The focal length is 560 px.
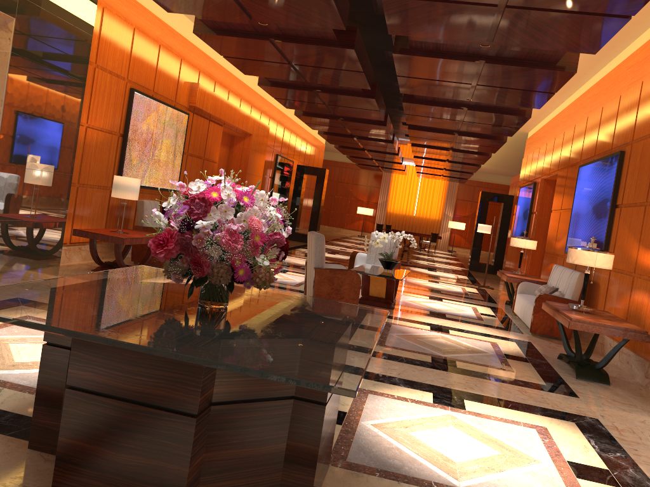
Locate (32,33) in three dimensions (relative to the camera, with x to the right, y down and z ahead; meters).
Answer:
(-3.20, -2.06, 6.16)

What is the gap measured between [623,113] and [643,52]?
790 millimetres

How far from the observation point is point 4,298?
7.21ft

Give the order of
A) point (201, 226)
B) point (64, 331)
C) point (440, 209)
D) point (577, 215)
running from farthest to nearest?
point (440, 209) > point (577, 215) > point (201, 226) > point (64, 331)

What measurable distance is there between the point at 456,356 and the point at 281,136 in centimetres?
1199

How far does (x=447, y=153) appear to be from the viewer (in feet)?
52.0

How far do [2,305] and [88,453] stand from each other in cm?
63

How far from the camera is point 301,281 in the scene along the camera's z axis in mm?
9345

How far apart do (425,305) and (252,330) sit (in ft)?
22.1

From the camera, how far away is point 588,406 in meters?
4.63

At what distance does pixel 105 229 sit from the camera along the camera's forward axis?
7554mm

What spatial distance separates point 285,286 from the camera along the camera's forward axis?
846 cm

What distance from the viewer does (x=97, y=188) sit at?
794cm

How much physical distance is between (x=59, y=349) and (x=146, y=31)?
7.12 metres

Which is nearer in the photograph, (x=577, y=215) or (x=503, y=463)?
(x=503, y=463)

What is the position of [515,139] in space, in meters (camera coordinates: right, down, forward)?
(5.80, -2.48, 17.16)

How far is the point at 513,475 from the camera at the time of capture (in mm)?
3072

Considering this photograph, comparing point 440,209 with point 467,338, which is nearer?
point 467,338

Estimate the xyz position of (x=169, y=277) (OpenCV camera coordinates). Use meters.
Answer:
(-0.71, 0.26, 2.55)

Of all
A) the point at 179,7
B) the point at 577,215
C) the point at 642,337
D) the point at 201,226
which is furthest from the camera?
the point at 577,215

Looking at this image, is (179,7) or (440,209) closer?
(179,7)

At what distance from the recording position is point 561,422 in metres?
4.10

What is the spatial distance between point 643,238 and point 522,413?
121 inches
